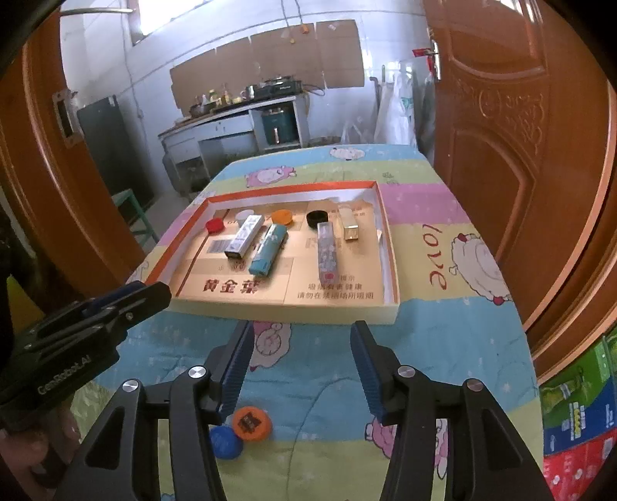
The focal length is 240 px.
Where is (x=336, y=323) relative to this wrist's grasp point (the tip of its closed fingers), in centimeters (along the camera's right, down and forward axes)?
(2.9, 1.9, 8.5)

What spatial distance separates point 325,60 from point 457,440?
2214 mm

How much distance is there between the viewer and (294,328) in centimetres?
22.2

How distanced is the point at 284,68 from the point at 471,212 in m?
1.85

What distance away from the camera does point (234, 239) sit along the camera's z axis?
0.31 meters

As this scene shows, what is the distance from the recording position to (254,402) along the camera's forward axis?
17.4 centimetres

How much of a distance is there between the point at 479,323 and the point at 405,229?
16.2 centimetres

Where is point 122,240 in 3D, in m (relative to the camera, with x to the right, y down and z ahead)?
(-0.308, -0.039, 0.316)

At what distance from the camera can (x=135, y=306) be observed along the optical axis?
0.376 ft

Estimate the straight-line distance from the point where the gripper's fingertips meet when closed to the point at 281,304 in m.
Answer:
0.08

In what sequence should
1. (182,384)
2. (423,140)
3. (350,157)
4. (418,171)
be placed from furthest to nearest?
1. (423,140)
2. (350,157)
3. (418,171)
4. (182,384)

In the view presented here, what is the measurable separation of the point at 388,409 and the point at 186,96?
264.6 centimetres

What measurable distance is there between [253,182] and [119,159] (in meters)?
2.55

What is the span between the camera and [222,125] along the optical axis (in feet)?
4.80

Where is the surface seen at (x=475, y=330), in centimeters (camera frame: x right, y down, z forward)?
(16.4, 6.4, 18.0)

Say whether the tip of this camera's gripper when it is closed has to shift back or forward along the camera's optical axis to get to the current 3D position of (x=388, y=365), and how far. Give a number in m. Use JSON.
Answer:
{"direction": "back", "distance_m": 0.050}

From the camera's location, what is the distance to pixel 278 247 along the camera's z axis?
29.6 centimetres

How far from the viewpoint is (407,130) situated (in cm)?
113.7

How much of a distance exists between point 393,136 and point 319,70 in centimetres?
98.9

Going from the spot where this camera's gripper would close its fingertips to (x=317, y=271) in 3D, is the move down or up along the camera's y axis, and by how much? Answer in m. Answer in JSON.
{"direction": "up", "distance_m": 0.029}

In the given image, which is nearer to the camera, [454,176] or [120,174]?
[454,176]

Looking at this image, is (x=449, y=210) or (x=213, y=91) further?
(x=213, y=91)

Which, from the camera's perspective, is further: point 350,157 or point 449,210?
point 350,157

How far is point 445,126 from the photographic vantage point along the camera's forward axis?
2.317 ft

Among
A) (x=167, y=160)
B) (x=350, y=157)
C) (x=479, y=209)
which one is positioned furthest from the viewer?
(x=167, y=160)

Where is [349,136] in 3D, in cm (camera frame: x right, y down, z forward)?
(25.1, -70.9, 117.6)

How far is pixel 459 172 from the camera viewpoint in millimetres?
699
